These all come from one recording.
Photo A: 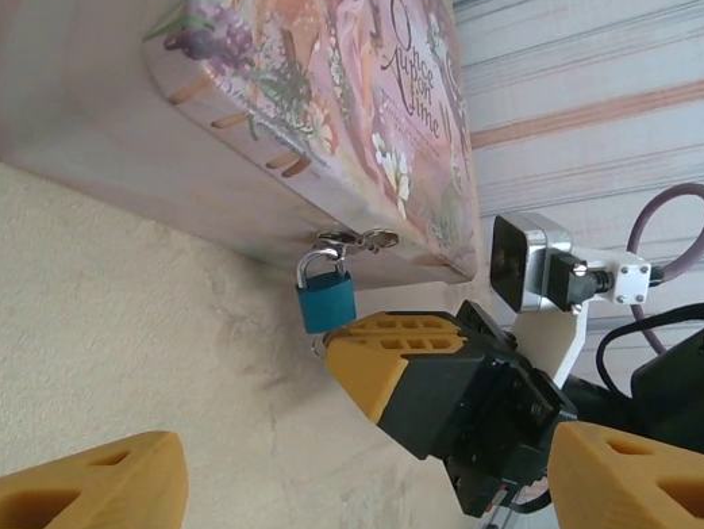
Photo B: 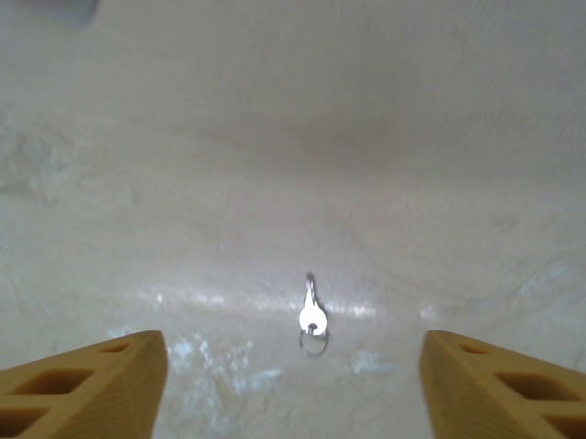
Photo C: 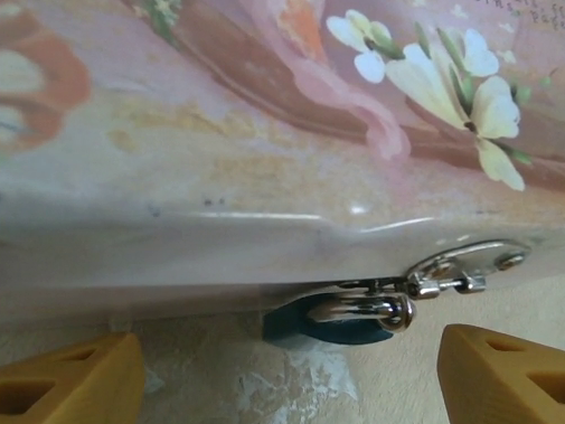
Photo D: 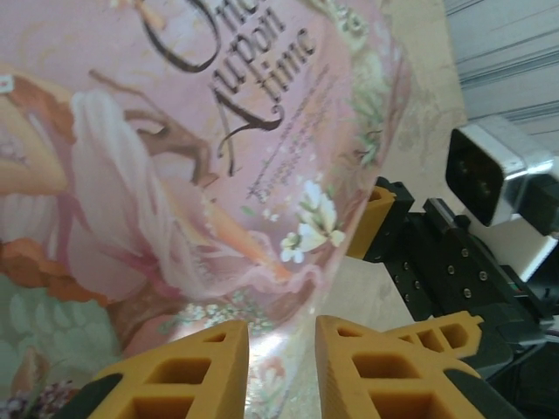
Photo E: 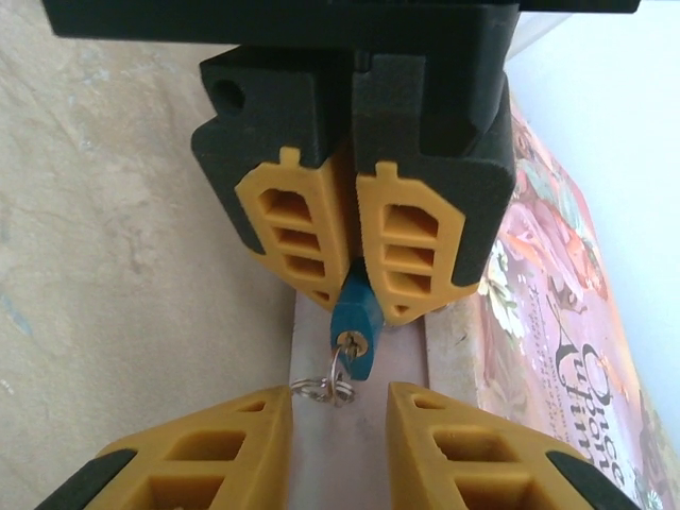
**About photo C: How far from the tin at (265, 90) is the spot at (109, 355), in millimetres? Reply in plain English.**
The distance is about 58mm.

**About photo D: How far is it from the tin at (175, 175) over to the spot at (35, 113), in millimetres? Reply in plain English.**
37mm or so.

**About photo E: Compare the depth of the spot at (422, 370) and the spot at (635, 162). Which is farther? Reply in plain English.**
I'd go with the spot at (635, 162).

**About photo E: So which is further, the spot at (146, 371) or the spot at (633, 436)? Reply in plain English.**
The spot at (633, 436) is further.

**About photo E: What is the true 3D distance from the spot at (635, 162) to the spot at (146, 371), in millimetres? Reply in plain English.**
Around 635mm, point to point.

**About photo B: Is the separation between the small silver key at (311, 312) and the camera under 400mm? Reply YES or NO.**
YES.

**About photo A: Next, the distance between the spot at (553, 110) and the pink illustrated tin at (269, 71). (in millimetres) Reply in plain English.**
Approximately 724mm.

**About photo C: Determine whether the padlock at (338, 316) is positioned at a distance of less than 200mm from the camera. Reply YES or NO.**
YES.

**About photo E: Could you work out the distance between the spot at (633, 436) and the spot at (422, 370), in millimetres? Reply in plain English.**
Looks like 139mm.

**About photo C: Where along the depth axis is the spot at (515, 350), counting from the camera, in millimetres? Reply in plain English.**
78mm or so.

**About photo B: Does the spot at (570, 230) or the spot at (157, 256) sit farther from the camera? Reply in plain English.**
The farther one is the spot at (157, 256).

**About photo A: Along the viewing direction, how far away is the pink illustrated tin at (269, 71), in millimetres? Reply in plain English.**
Around 139mm.

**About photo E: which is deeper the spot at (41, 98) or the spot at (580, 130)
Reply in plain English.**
That's the spot at (580, 130).

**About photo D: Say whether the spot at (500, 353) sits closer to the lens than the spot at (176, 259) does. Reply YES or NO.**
NO.

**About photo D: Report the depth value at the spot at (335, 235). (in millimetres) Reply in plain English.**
Around 150mm.

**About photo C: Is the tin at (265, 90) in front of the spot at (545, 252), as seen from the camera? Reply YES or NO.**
YES.

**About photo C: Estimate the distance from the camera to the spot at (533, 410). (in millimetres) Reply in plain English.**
Maybe 61mm.

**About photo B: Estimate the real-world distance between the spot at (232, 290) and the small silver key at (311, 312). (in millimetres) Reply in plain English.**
Roughly 42mm in a straight line.

